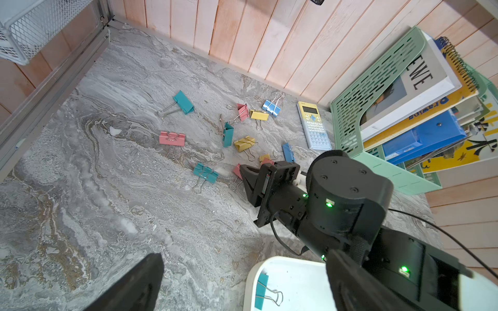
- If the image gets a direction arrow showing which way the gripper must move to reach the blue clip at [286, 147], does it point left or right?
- Right
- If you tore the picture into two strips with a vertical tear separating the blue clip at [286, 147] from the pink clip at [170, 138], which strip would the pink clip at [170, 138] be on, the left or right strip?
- Left
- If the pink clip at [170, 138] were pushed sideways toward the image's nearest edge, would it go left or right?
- Left
